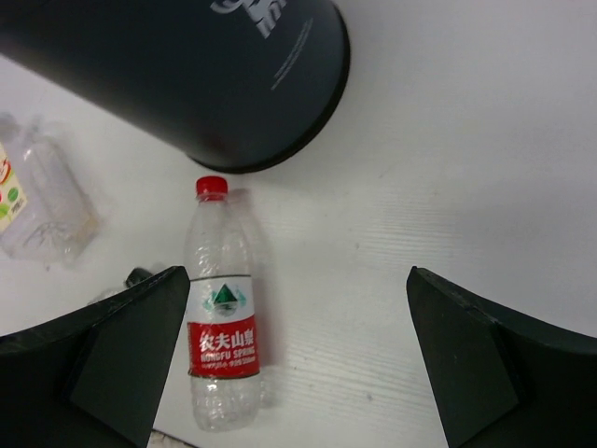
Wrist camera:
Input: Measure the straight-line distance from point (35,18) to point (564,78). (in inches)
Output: The segment joining point (35,18) and point (564,78) has a length of 14.3in.
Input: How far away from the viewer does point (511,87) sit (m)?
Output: In this image, the depth of point (511,87) is roughly 0.308m.
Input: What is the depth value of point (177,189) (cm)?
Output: Seen from the camera, point (177,189) lies at a depth of 42.2cm.
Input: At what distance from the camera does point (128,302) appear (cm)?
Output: The distance between the lens and point (128,302) is 10.2cm.
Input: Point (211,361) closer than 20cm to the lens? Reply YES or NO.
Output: NO
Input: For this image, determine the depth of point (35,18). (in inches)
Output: Relative to the camera, point (35,18) sits at a depth of 6.8in.
